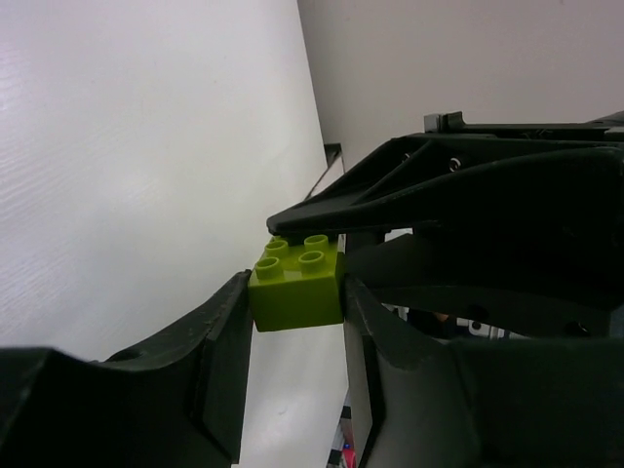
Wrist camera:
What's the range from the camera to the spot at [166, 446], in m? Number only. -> 0.064
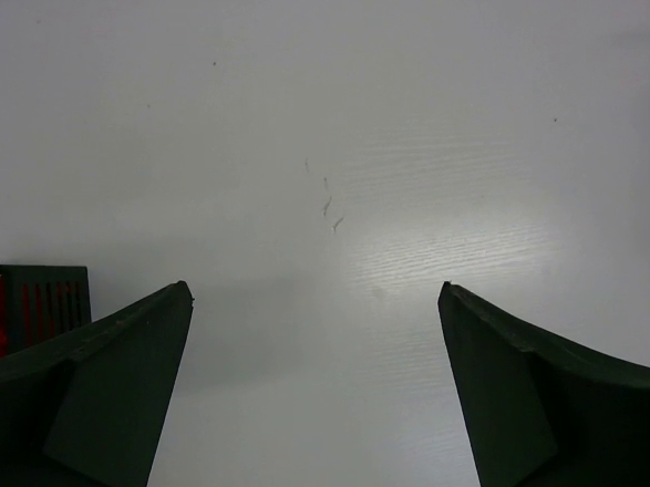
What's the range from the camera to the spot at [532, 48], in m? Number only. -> 0.393
